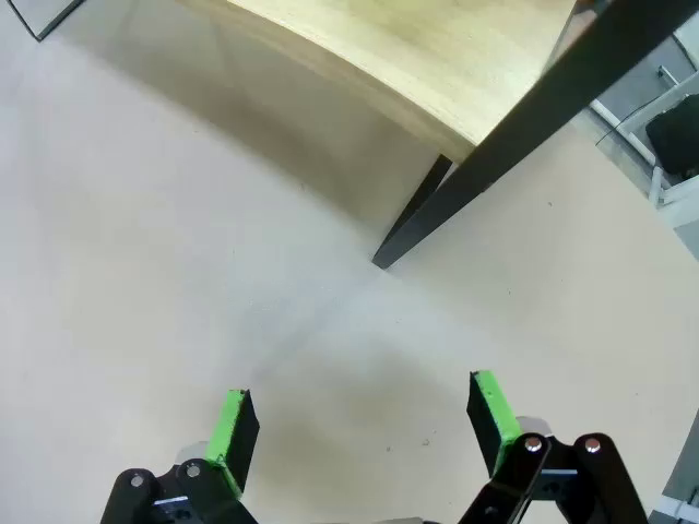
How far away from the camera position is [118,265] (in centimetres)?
24.0

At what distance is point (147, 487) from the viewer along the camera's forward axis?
3.07 inches

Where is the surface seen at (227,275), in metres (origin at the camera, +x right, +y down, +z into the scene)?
(-0.080, 0.004, 0.249)

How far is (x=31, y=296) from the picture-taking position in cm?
22.7

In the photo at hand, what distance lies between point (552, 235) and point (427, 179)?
11.2cm

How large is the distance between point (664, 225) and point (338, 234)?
33.2 cm

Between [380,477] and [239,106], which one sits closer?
[380,477]

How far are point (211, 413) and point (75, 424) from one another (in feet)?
0.358

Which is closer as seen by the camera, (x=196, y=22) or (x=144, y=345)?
(x=144, y=345)

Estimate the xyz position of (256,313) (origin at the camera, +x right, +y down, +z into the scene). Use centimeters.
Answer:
(-6.1, 2.8, 24.8)

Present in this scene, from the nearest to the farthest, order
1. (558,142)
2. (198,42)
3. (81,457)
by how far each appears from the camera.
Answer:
(81,457) → (198,42) → (558,142)

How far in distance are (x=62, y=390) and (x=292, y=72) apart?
29.6 centimetres

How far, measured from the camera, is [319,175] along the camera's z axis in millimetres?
268

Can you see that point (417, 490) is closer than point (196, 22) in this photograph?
Yes

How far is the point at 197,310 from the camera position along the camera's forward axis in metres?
0.243

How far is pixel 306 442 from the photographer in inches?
9.43

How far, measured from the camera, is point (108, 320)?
234 mm

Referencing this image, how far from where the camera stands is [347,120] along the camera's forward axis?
27.6 cm

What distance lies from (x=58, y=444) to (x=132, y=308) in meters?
0.127

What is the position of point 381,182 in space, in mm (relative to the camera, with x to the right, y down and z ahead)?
(22, -62, 272)

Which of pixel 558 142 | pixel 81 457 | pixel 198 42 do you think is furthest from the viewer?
pixel 558 142

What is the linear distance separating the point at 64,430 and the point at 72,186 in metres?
0.184

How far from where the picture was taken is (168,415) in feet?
0.755
